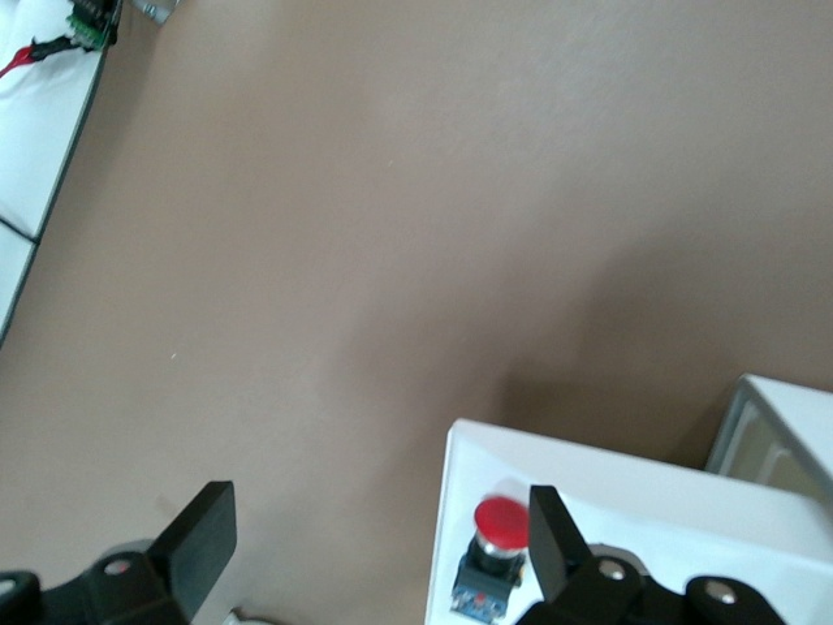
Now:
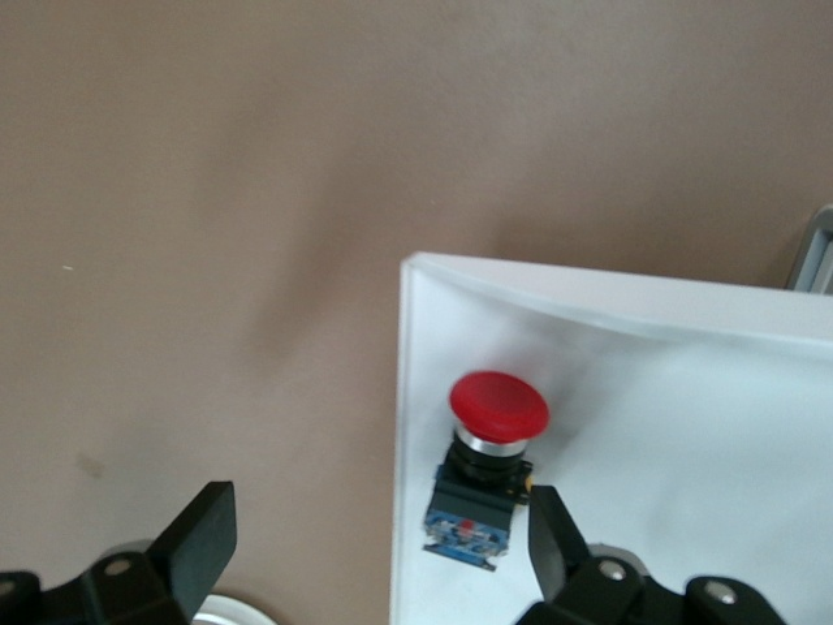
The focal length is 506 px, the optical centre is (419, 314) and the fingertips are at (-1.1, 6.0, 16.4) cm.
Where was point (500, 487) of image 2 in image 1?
[503, 575]
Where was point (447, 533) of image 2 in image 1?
[467, 600]
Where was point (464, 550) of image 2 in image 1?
[477, 613]
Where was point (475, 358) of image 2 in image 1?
[491, 486]
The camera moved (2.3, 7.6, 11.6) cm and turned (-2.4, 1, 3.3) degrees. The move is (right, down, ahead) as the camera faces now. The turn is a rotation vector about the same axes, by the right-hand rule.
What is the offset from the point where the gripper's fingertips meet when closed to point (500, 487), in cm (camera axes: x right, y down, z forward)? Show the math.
In image 1: (503, 575)
Lens distortion: small
Corrected for the turn = (503, 575) rotated by (2.4, -1, -3.3) degrees = (506, 543)
Parallax in y = 543 - 487 = 56 px
Pixels from centre = 543 - 314 = 229 px
Depth = (focal length * move down - pixels from centre * move ahead) / parallax = (506 * 7.6 - 229 * 11.6) / 56 = (3845.6 - 2656.4) / 56 = 1189.2 / 56 = 21.2 cm
Right of the camera = (x - centre x) * depth / focal length = (500 - 419) * 21.2 / 506 = 3.4 cm
Down from the camera = (y - centre y) * depth / focal length = (487 - 314) * 21.2 / 506 = 7.2 cm
Offset = (right, down, depth) - fingertips = (3.4, 7.2, 21.2) - (-1.1, 6.0, 16.4) = (4.5, 1.2, 4.8) cm
Is that point where the fingertips would close? no
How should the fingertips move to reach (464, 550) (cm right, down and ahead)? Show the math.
In image 1: (477, 613)
Lens distortion: small, but the shift is too small to rely on once the turn is undone
Estimated depth ≈ 23.4 cm
Right of the camera = (x - centre x) * depth / focal length = (464 - 419) * 23.4 / 506 = 2.1 cm
Down from the camera = (y - centre y) * depth / focal length = (550 - 314) * 23.4 / 506 = 10.9 cm
Offset = (right, down, depth) - fingertips = (2.1, 10.9, 23.4) - (-1.1, 6.0, 16.4) = (3.2, 4.9, 7.0) cm
Is that point where the fingertips would close? no
